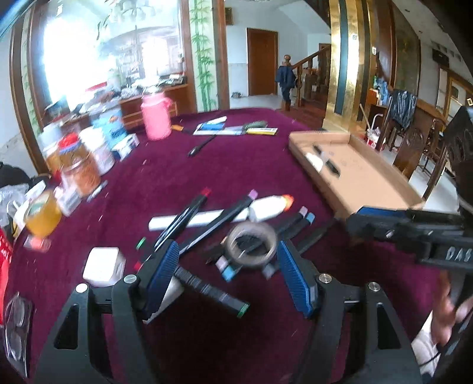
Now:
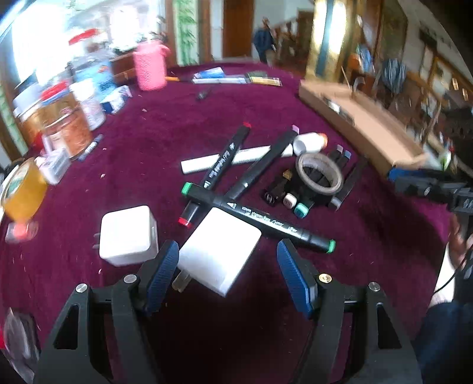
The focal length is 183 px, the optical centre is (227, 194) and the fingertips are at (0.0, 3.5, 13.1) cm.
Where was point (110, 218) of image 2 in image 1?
[94, 253]
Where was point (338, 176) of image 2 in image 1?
[272, 246]
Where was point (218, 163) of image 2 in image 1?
[171, 225]
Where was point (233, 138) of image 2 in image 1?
[192, 202]
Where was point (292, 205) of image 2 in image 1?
[220, 269]
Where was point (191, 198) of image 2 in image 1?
[143, 252]
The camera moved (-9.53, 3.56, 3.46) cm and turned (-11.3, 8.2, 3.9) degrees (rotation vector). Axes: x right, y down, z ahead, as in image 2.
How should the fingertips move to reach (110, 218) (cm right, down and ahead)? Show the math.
In image 1: (94, 253)
Lens distortion: too large to triangulate
Depth by eye ≈ 14.4 cm
Right of the camera ≈ -10.8 cm
Down from the camera ≈ 2.2 cm
From the fingertips = (right, down, depth) − fingertips = (-10.8, 2.2, 14.4) − (0.0, 3.5, 13.1) = (-10.8, -1.3, 1.3) cm
If I closed now, would that point be between the fingertips? no
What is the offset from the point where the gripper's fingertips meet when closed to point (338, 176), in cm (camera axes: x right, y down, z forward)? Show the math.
In image 1: (272, 246)
Lens distortion: too large to triangulate
Depth by eye ≈ 16.7 cm
Right of the camera ≈ 11.8 cm
Down from the camera ≈ -1.9 cm
From the fingertips = (right, down, depth) − fingertips = (11.8, -1.9, 16.7) − (0.0, 3.5, 13.1) = (11.8, -5.4, 3.6) cm
If I closed now, would that point be between the fingertips? no
